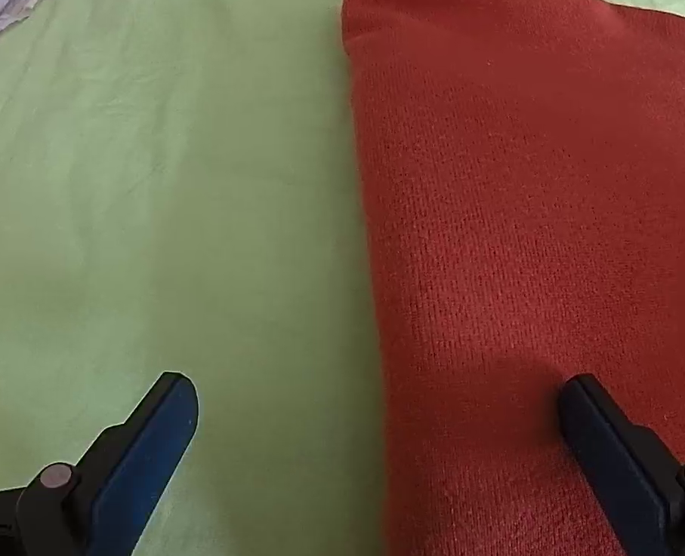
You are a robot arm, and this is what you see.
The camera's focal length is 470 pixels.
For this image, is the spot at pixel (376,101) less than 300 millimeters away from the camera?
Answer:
Yes.
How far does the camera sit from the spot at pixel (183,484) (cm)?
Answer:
Approximately 14 centimeters.
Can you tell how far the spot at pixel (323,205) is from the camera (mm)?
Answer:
Approximately 181 millimeters.
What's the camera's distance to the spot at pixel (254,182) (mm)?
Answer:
Approximately 189 millimeters.
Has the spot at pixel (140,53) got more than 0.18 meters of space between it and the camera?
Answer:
Yes.
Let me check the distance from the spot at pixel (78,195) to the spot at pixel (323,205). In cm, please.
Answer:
Approximately 12 centimeters.
